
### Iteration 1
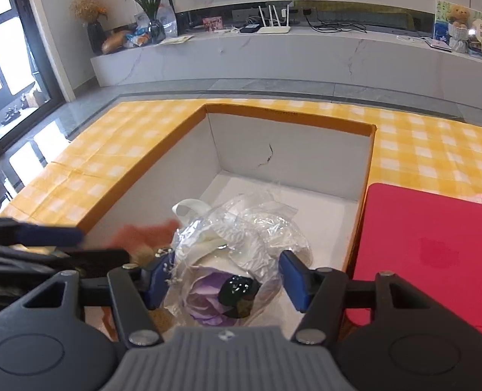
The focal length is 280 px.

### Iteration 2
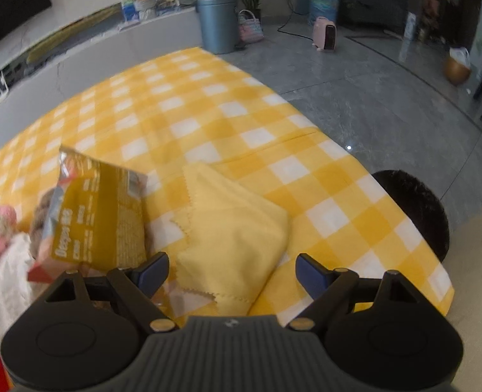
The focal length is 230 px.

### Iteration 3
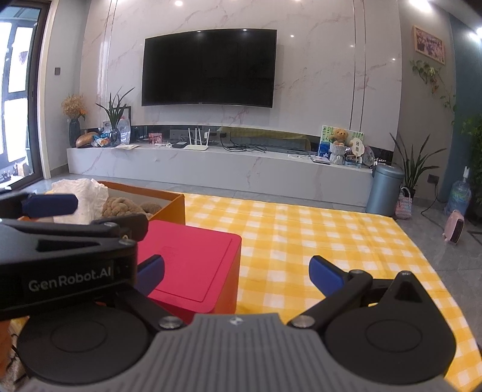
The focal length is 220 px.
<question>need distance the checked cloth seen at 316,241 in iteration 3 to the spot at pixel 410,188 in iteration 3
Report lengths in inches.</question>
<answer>69.0</answer>
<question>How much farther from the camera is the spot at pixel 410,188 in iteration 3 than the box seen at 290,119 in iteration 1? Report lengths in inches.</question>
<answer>48.7</answer>
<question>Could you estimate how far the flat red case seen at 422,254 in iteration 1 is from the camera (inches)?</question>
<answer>6.1</answer>
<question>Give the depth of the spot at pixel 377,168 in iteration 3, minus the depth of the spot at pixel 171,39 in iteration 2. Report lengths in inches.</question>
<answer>7.6</answer>
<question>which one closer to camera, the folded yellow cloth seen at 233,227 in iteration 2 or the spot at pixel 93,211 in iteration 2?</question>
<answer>spot at pixel 93,211 in iteration 2</answer>
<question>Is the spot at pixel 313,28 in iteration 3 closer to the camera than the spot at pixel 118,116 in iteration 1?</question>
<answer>No.</answer>
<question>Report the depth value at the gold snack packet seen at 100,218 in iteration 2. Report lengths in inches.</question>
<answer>5.0</answer>
